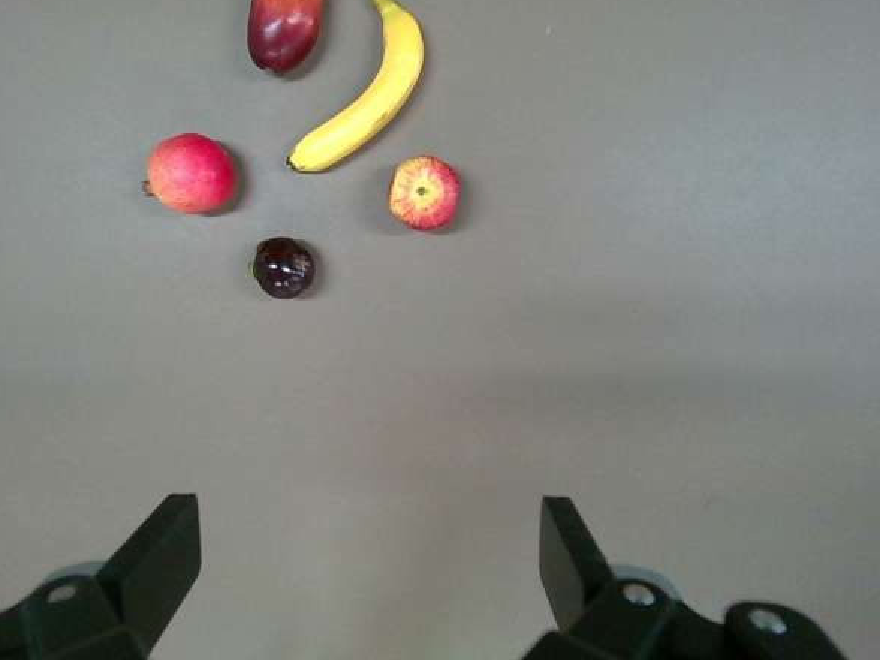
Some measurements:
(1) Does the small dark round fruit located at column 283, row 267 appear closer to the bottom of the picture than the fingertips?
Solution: No.
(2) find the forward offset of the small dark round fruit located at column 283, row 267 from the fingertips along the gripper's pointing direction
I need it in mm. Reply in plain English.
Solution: The fingertips would draw level with the small dark round fruit located at column 283, row 267 after a forward move of 397 mm.
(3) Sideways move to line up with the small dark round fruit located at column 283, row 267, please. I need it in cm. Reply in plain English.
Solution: The side-to-side move that centers the gripper on the small dark round fruit located at column 283, row 267 is 10.7 cm left.
